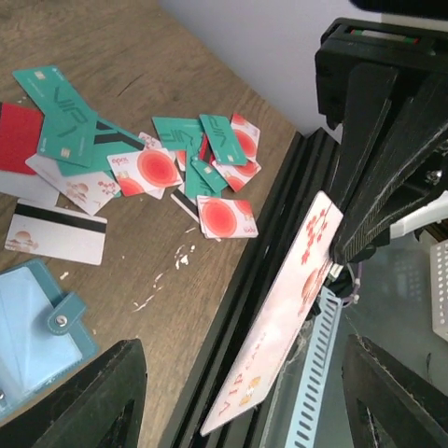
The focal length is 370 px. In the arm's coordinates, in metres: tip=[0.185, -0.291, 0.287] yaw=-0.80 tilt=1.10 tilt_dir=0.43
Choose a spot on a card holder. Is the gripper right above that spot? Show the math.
Card holder: pixel (13, 333)
Going straight down, the gripper lands at: (58, 425)
Error right in the picture ≈ -0.052 m
Error up in the picture ≈ 0.063 m
Picture right, in the arm's axes = (cos(yaw), sin(yaw)) = (cos(-0.80), sin(-0.80)) = (0.697, -0.717)
Picture up, in the arm's axes = (-sin(yaw), cos(yaw)) = (0.717, 0.697)
Move = error right × picture right + error up × picture up = -0.052 × (0.697, -0.717) + 0.063 × (0.717, 0.697) = (0.009, 0.081) m
New position = tip + move = (0.185, -0.291) + (0.009, 0.081) = (0.194, -0.210) m
Length of the move = √(0.009² + 0.081²) = 0.081 m
Lined up (within 0.02 m)? 0.081 ≥ 0.02, so no
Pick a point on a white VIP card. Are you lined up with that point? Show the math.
White VIP card: pixel (28, 187)
Going straight down, the gripper lands at: (58, 425)
Error right in the picture ≈ -0.079 m
Error up in the picture ≈ 0.207 m
Picture right, in the arm's axes = (cos(yaw), sin(yaw)) = (cos(-0.80), sin(-0.80)) = (0.697, -0.717)
Picture up, in the arm's axes = (-sin(yaw), cos(yaw)) = (0.717, 0.697)
Move = error right × picture right + error up × picture up = -0.079 × (0.697, -0.717) + 0.207 × (0.717, 0.697) = (0.093, 0.201) m
New position = tip + move = (0.185, -0.291) + (0.093, 0.201) = (0.278, -0.090) m
Length of the move = √(0.093² + 0.201²) = 0.221 m
Lined up (within 0.02 m)? 0.221 ≥ 0.02, so no
